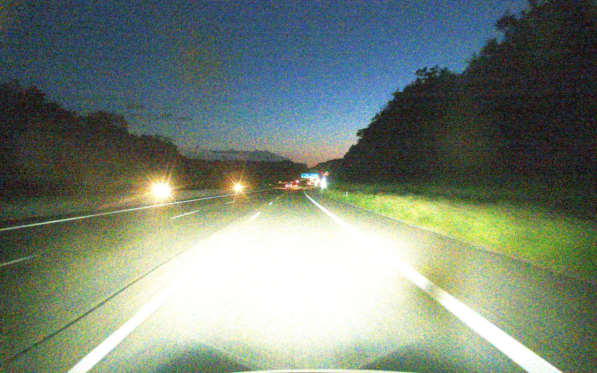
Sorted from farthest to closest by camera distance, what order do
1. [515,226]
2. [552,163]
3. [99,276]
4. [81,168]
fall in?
[81,168] → [552,163] → [515,226] → [99,276]

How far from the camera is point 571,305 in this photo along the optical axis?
6.69 meters

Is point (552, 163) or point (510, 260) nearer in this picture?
point (510, 260)

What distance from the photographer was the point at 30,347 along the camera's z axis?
4741 mm

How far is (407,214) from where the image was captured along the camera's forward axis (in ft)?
76.1

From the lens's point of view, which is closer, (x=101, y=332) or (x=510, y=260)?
(x=101, y=332)

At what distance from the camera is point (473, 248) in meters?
12.9

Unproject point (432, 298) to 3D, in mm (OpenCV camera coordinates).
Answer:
(1809, 1540, 7027)

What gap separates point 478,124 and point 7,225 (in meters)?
37.1

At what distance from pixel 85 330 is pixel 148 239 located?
28.9ft

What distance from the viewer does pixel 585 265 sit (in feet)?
29.9

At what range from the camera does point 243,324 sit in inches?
220

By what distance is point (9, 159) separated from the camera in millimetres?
58490

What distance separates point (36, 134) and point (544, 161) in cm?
5936

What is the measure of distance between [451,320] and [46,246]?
10.00 metres

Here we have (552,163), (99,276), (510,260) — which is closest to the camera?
(99,276)

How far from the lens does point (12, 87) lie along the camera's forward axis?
64.7m

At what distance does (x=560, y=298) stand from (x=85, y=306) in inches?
253

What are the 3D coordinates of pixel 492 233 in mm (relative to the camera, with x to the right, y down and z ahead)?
(5015, 1256, 13282)

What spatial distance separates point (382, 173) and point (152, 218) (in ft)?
132

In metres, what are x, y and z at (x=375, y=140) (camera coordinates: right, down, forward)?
(11.08, -6.25, 77.41)

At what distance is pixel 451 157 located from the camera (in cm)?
4714
